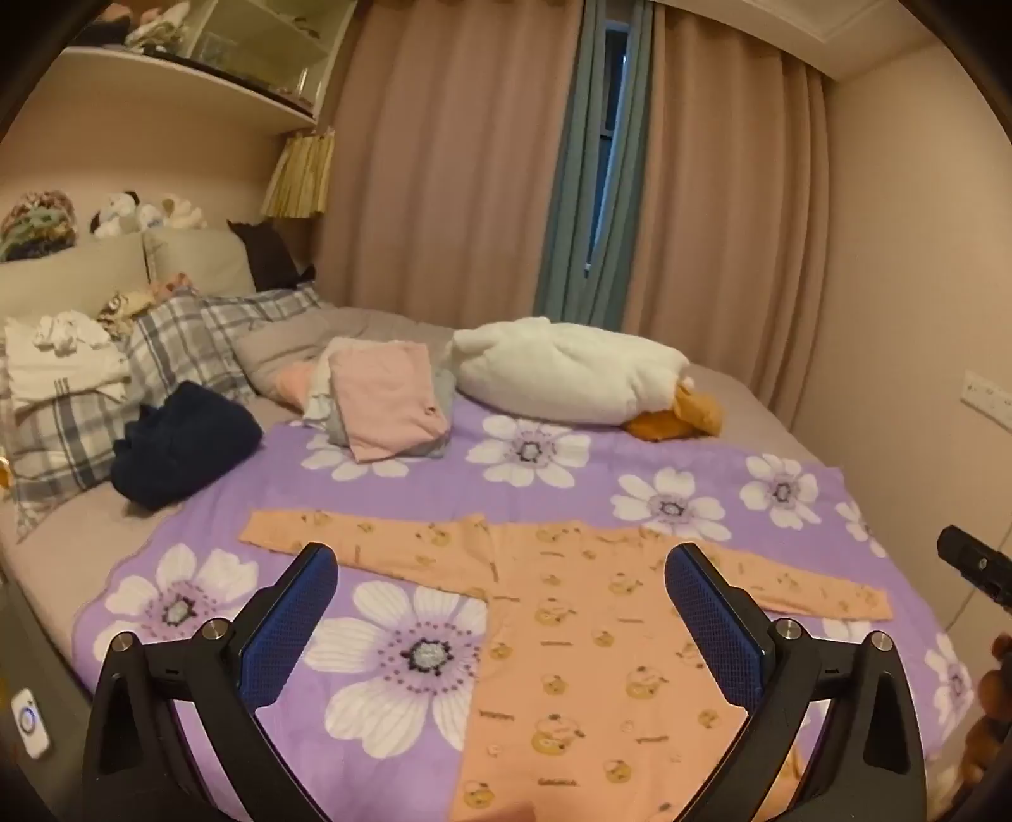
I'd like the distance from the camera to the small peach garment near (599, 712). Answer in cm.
around 30 cm
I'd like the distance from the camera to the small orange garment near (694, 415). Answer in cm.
around 80 cm
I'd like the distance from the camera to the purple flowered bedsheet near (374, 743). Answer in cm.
around 24 cm
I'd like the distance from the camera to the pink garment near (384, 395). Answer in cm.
around 75 cm
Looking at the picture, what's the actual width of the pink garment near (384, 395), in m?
around 0.19 m
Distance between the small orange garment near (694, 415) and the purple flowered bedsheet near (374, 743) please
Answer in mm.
around 831 mm
